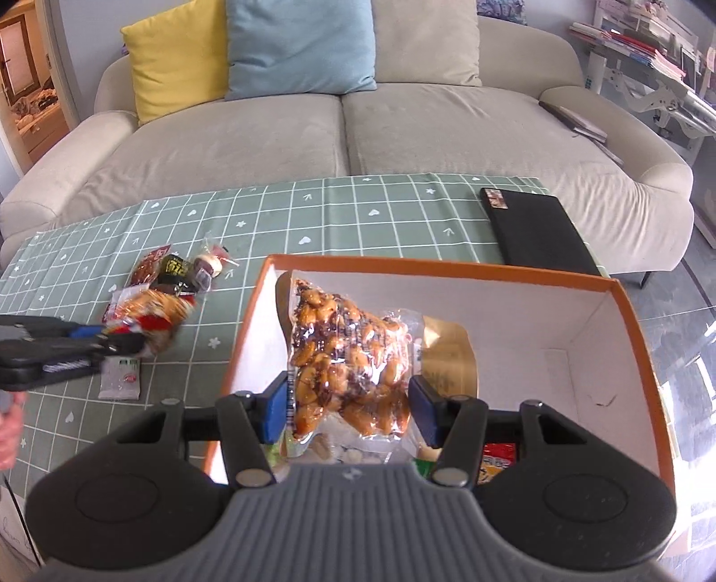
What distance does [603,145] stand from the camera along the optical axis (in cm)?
68.5

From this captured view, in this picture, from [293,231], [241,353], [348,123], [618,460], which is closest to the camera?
[618,460]

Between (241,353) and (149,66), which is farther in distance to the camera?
(149,66)

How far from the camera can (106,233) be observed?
0.479 metres

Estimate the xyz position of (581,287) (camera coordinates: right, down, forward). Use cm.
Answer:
(19.3, -1.2, 23.6)

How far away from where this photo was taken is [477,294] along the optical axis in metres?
0.256

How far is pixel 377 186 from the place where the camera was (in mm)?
507

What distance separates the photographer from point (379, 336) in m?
0.143

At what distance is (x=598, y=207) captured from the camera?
23.11 inches

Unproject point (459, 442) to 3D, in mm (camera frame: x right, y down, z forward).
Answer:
(25, 33, 71)

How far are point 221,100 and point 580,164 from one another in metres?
1.001

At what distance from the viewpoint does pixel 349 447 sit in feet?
0.407

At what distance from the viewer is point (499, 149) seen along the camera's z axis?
1.942 ft

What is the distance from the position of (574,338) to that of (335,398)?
289mm

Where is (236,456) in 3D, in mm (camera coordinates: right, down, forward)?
(-25, 33, 63)

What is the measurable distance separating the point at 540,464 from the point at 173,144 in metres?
0.871

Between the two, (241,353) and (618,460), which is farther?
(241,353)

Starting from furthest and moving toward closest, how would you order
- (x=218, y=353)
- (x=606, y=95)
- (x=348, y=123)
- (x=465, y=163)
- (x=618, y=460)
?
1. (x=606, y=95)
2. (x=348, y=123)
3. (x=465, y=163)
4. (x=218, y=353)
5. (x=618, y=460)

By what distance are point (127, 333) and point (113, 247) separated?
0.341 m

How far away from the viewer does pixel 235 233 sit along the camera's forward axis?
0.447 m

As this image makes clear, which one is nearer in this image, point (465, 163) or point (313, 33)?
point (465, 163)

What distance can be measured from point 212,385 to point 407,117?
2.184 ft

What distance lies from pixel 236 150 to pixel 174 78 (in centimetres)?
56.0
